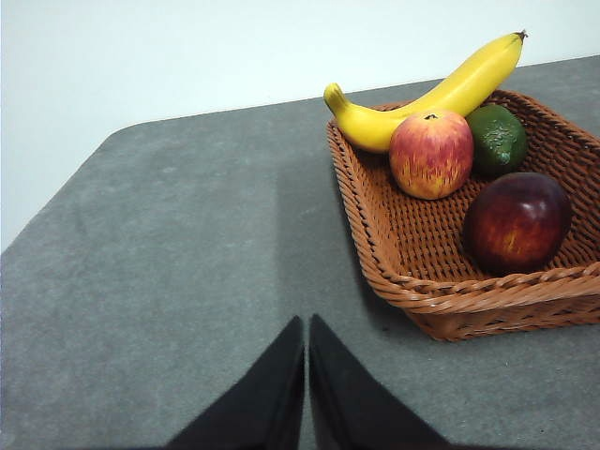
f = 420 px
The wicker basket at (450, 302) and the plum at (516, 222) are 8.5cm apart.
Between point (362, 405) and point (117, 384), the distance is 23.6cm.
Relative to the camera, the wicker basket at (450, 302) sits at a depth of 20.6cm.
